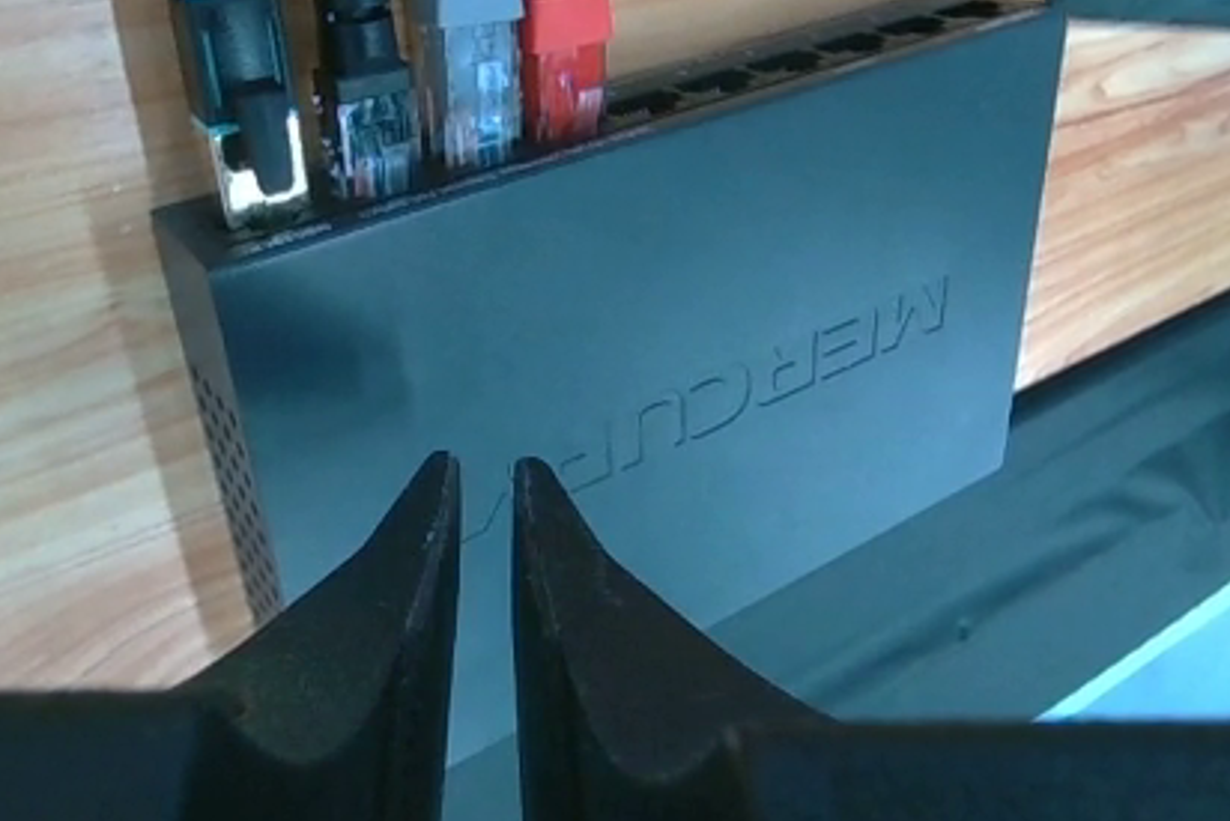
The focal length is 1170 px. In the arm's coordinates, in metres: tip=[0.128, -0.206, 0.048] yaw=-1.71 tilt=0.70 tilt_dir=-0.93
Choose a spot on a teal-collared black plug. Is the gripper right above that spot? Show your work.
Teal-collared black plug: at (234, 97)
Spot straight below the gripper: (419, 431)
Error right in the image ≈ -0.021 m
Error up in the image ≈ 0.049 m
Image right, in the arm's axes = (cos(yaw), sin(yaw)) = (cos(-1.71), sin(-1.71)) = (-0.139, -0.990)
Image up, in the arm's axes = (-sin(yaw), cos(yaw)) = (0.990, -0.139)
Move = error right × image right + error up × image up = -0.021 × (-0.139, -0.990) + 0.049 × (0.990, -0.139) = (0.051, 0.014) m
New position = tip + move = (0.128, -0.206) + (0.051, 0.014) = (0.179, -0.192) m
Distance to move = √(0.051² + 0.014²) = 0.053 m
Lined up (within 0.02 m)? 0.053 ≥ 0.02, so no
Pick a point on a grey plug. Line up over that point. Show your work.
Grey plug: at (467, 37)
Spot straight below the gripper: (419, 431)
Error right in the image ≈ 0.012 m
Error up in the image ≈ 0.052 m
Image right, in the arm's axes = (cos(yaw), sin(yaw)) = (cos(-1.71), sin(-1.71)) = (-0.139, -0.990)
Image up, in the arm's axes = (-sin(yaw), cos(yaw)) = (0.990, -0.139)
Move = error right × image right + error up × image up = 0.012 × (-0.139, -0.990) + 0.052 × (0.990, -0.139) = (0.050, -0.019) m
New position = tip + move = (0.128, -0.206) + (0.050, -0.019) = (0.178, -0.225) m
Distance to move = √(0.050² + (-0.019)²) = 0.053 m
Lined up before the move (within 0.02 m)? 0.053 ≥ 0.02, so no
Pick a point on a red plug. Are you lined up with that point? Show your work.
Red plug: at (562, 7)
Spot straight below the gripper: (419, 431)
Error right in the image ≈ 0.026 m
Error up in the image ≈ 0.056 m
Image right, in the arm's axes = (cos(yaw), sin(yaw)) = (cos(-1.71), sin(-1.71)) = (-0.139, -0.990)
Image up, in the arm's axes = (-sin(yaw), cos(yaw)) = (0.990, -0.139)
Move = error right × image right + error up × image up = 0.026 × (-0.139, -0.990) + 0.056 × (0.990, -0.139) = (0.052, -0.034) m
New position = tip + move = (0.128, -0.206) + (0.052, -0.034) = (0.180, -0.240) m
Distance to move = √(0.052² + (-0.034)²) = 0.062 m
Lined up (within 0.02 m)? 0.062 ≥ 0.02, so no
